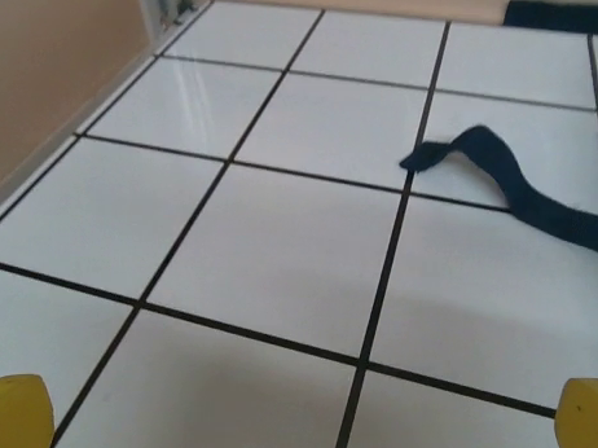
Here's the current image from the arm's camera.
Question: How far from the camera would you say the dark strap is? (Unit: inches)
Answer: The dark strap is at a depth of 9.4 in.

Question: Can you see if the dark strap is left of the fingertips? True or false?
Answer: false

